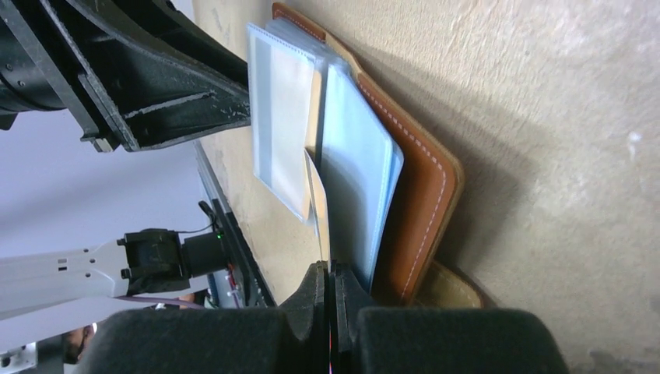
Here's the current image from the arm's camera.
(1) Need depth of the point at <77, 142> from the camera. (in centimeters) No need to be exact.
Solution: 62 centimeters
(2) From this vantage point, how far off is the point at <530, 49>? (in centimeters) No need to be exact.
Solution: 8 centimeters
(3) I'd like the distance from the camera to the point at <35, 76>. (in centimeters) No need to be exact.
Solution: 18 centimeters
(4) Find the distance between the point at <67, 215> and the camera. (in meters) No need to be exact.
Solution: 0.68 meters
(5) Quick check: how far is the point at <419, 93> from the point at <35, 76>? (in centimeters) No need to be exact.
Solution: 21 centimeters
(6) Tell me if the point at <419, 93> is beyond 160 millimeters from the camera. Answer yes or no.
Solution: no
